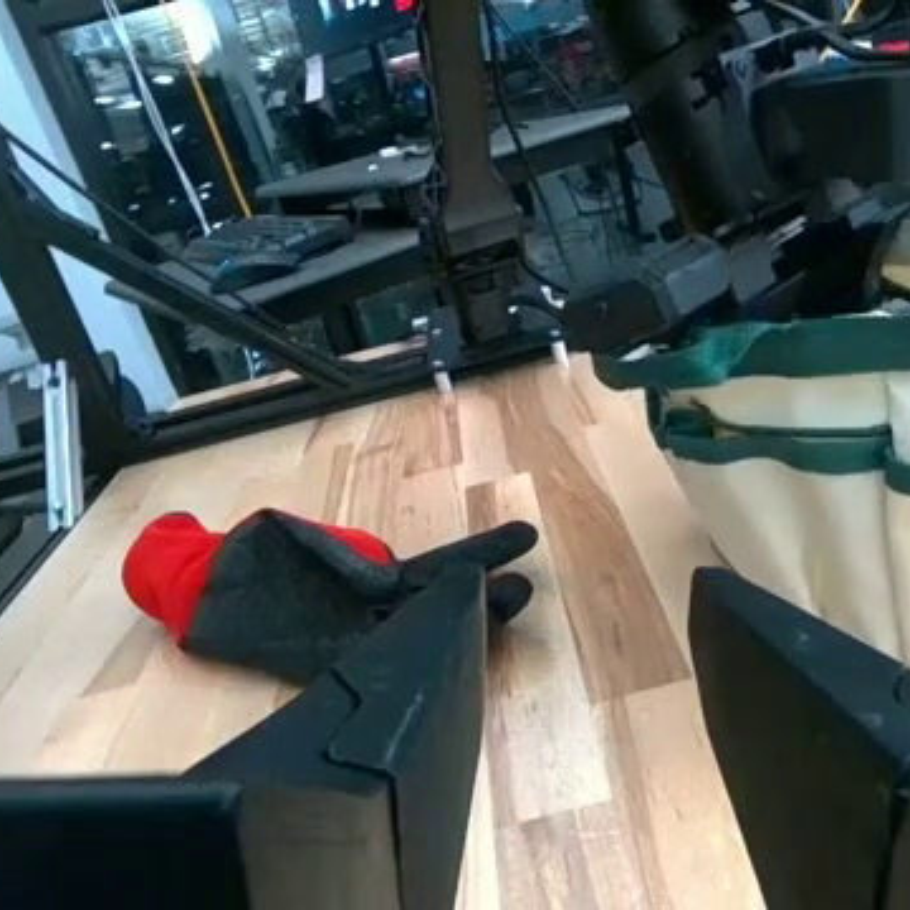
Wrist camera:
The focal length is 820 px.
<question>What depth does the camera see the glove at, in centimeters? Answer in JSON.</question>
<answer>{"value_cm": 41.9}</answer>
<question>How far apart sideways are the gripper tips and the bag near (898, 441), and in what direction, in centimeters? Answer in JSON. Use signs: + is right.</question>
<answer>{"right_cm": 9.6}</answer>
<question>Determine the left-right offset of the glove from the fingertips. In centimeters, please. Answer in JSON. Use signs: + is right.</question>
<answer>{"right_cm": -13.9}</answer>
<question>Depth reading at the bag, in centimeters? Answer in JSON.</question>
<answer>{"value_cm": 23.0}</answer>
